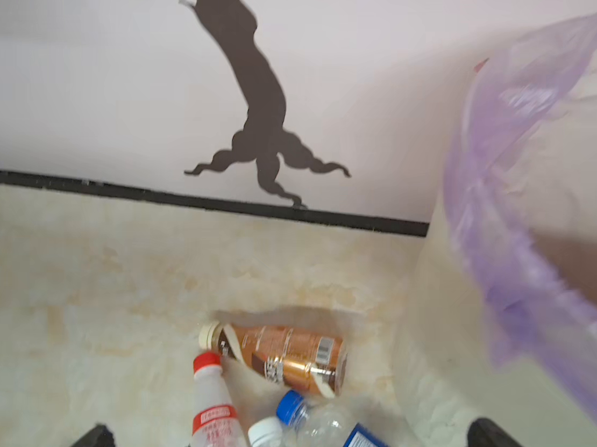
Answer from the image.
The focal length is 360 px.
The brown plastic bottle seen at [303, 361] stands 6.5 cm high.
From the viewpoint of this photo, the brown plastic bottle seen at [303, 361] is 35.5 cm away.
